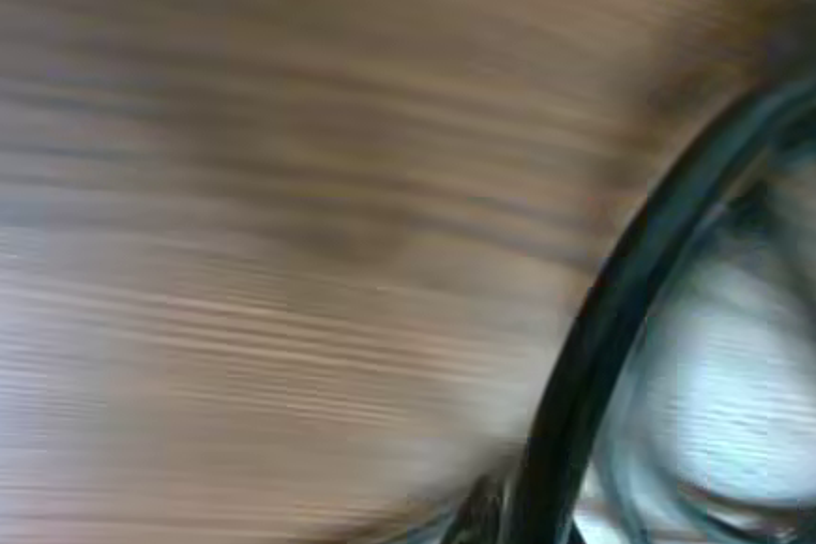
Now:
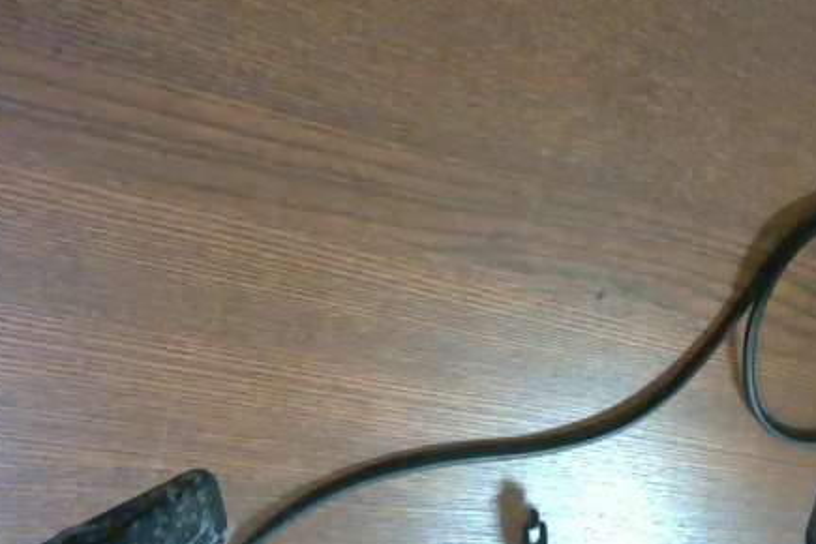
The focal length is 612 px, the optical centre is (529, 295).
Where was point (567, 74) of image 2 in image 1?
out of view
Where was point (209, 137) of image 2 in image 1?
out of view
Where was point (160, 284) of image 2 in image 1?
out of view
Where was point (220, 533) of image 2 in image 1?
on the gripper
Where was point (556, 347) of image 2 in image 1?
[158, 385]
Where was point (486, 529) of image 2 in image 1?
out of view
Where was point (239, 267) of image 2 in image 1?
out of view
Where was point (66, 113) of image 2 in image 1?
out of view
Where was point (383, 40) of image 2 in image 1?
out of view
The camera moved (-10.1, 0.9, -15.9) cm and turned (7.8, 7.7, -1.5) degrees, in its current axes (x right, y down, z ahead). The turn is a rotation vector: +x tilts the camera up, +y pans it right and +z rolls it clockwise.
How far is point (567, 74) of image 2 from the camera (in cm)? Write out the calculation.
In image 1: out of view, so can't triangulate
Estimated depth ≈ 23.9 cm
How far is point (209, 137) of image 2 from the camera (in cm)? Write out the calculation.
In image 1: out of view, so can't triangulate
Estimated depth ≈ 20.2 cm
